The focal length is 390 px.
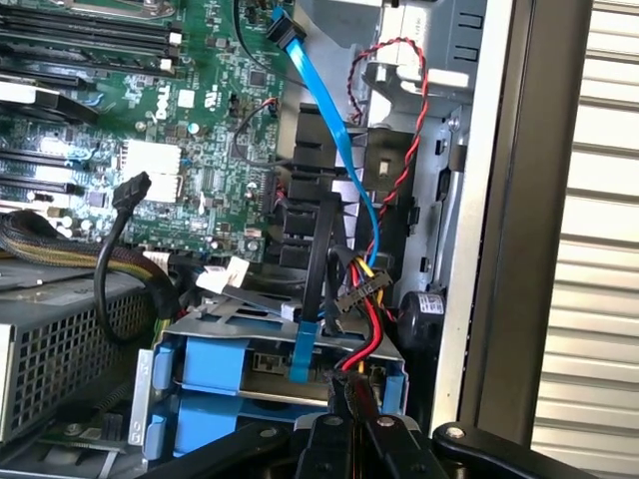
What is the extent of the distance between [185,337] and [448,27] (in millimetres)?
224

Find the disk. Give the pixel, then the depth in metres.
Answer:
[265, 362], 0.182 metres

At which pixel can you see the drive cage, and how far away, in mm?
(141, 400), 176 mm

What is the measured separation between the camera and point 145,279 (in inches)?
9.51

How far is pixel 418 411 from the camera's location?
0.181 m

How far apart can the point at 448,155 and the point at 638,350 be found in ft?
0.920

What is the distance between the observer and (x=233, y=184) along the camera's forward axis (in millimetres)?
311

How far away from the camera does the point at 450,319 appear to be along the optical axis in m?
0.163

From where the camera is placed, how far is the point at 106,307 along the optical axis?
0.228m

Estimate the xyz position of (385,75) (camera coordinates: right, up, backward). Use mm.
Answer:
(30, 74, -172)

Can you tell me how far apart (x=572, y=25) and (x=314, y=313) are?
163 mm

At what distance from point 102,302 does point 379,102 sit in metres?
0.199

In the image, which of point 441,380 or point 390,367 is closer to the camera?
point 441,380

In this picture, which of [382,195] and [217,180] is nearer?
[382,195]

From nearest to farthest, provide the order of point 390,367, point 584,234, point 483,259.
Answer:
point 483,259, point 390,367, point 584,234

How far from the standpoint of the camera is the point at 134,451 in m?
0.188

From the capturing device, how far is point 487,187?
0.164 metres

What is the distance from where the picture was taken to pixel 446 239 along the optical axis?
208 millimetres

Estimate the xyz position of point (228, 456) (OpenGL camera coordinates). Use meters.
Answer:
(-0.019, -0.045, -0.082)
